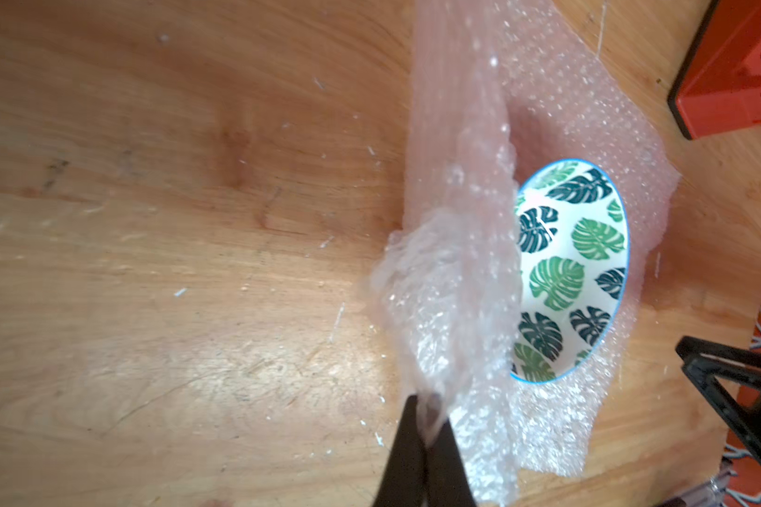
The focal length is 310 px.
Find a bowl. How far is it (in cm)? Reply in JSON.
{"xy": [575, 271], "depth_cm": 22.8}
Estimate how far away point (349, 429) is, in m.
0.193
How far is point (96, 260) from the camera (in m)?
0.127
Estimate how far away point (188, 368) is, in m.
0.147
